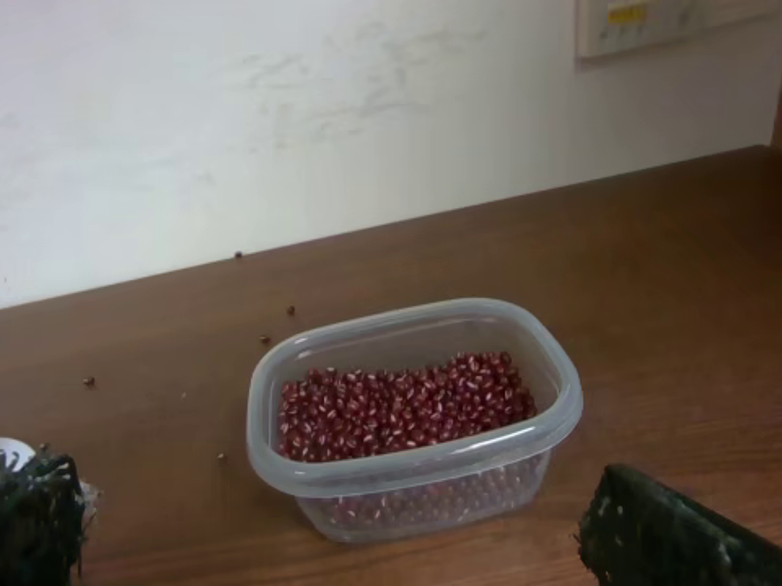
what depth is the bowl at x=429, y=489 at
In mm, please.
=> about 240 millimetres
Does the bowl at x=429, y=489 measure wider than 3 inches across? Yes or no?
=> yes
